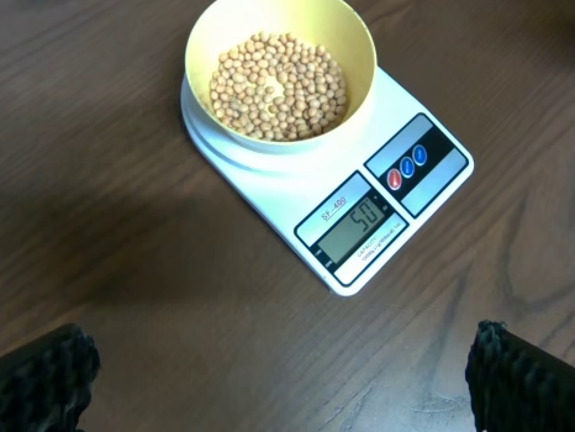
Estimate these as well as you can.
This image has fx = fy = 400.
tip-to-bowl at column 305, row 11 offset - Right 1.5 cm, up 7.4 cm, forward 25.1 cm
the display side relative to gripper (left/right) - Right
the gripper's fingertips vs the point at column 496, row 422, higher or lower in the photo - Higher
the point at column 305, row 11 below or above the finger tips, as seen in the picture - Above
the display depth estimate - 28.6 cm
